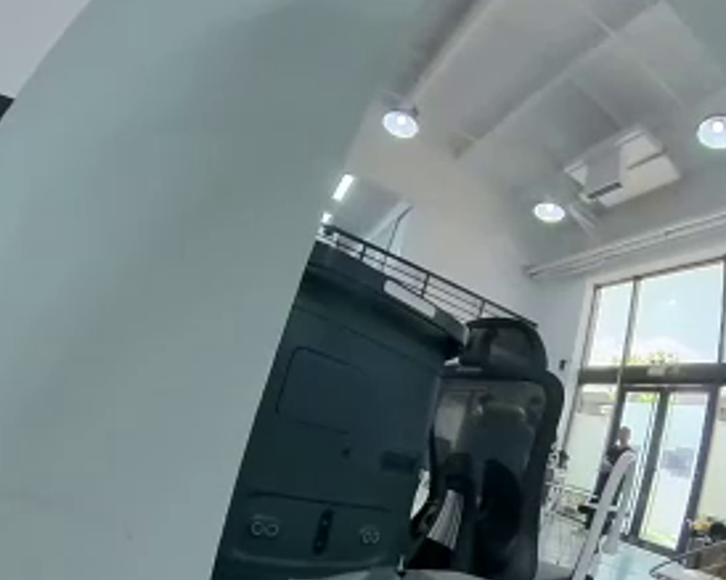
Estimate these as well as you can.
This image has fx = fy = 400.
[request] I need to know which is nearer the camera, the spot at pixel (467, 274) or the spot at pixel (507, 67).
[reply] the spot at pixel (507, 67)
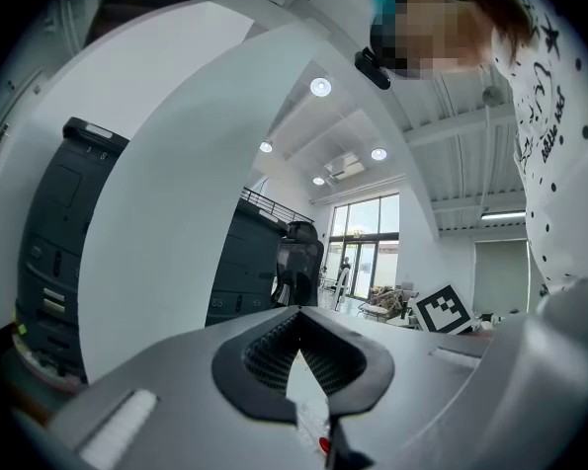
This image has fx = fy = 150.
[request] I need to know which is nearer the camera, the spot at pixel (385, 239) or the spot at pixel (404, 144).
[reply] the spot at pixel (404, 144)
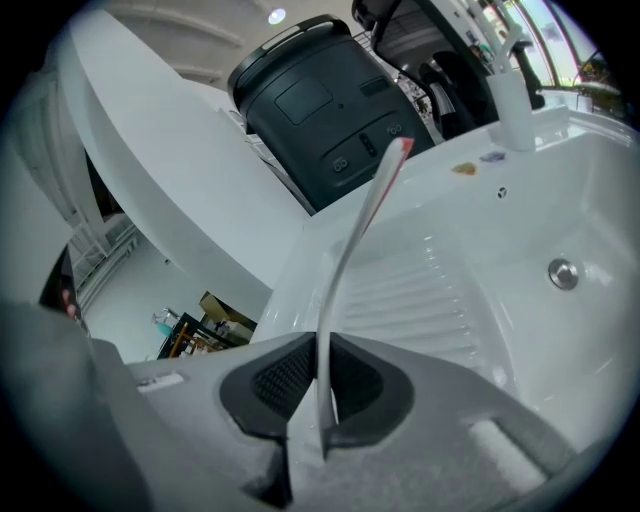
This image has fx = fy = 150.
[request] I need to know which is nearer the camera, the spot at pixel (364, 308) or the spot at pixel (372, 154).
[reply] the spot at pixel (364, 308)
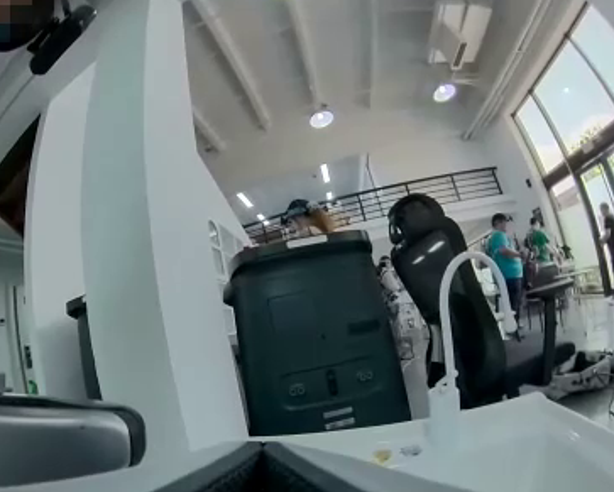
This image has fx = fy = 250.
[request] I need to know which is nearer the camera, the spot at pixel (459, 122) or the spot at pixel (71, 330).
[reply] the spot at pixel (71, 330)
